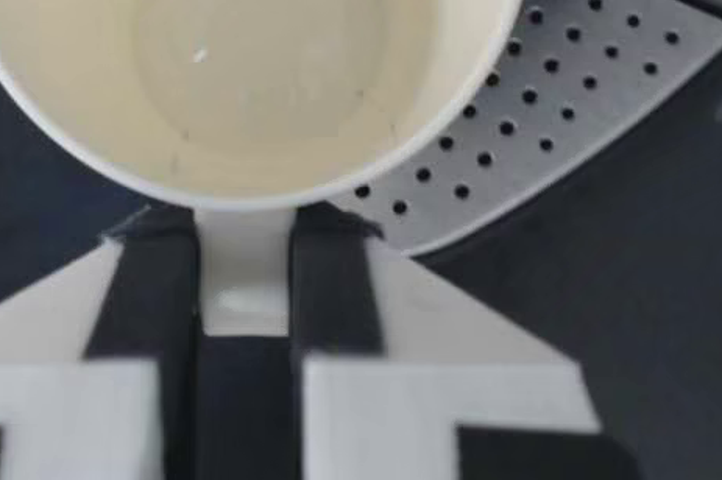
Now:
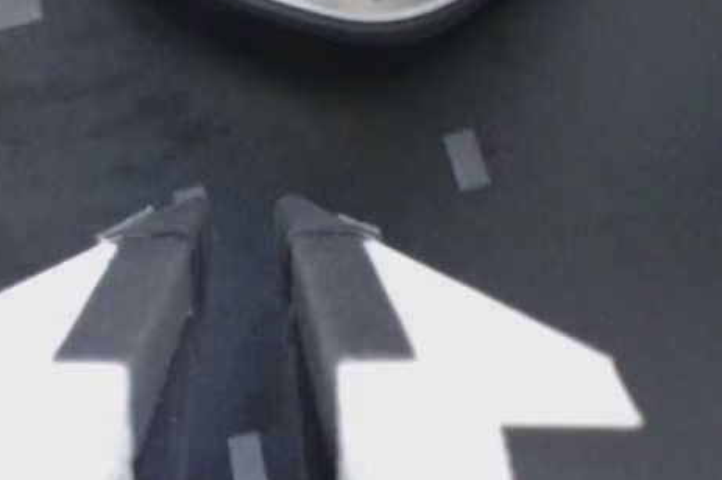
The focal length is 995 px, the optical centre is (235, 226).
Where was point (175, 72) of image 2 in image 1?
[89, 232]
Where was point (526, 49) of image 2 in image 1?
[535, 284]
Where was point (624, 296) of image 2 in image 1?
out of view
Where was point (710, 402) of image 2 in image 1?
out of view
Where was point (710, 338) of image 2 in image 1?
out of view
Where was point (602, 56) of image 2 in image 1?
[631, 313]
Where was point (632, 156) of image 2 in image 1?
[637, 454]
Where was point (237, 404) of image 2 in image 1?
out of view
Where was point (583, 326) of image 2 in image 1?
out of view
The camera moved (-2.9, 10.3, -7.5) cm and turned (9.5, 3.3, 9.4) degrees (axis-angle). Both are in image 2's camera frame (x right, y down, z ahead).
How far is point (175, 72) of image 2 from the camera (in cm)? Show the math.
In image 1: (89, 232)
Lens distortion: small
Without the rotation = (89, 232) rotated by (-9.5, -3.3, -9.4) degrees = (44, 428)
Shift in y = 428 - 72 = 356 px
Pixels from centre = 428 - 226 = 202 px
Depth = (focal length × move down - pixels from centre × move ahead) / shift = (995 × 10.3 - 202 × (-7.5)) / 356 = (10248.5 - (-1515)) / 356 = 11763.5 / 356 = 33.0 cm
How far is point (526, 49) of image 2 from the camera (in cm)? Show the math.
In image 1: (535, 284)
Lens distortion: small
Without the rotation = (535, 284) rotated by (-9.5, -3.3, -9.4) degrees = (498, 404)
Shift in y = 404 - 49 = 355 px
Pixels from centre = 404 - 226 = 178 px
Depth = (focal length × move down - pixels from centre × move ahead) / shift = (995 × 10.3 - 178 × (-7.5)) / 355 = (10248.5 - (-1335)) / 355 = 11583.5 / 355 = 32.6 cm
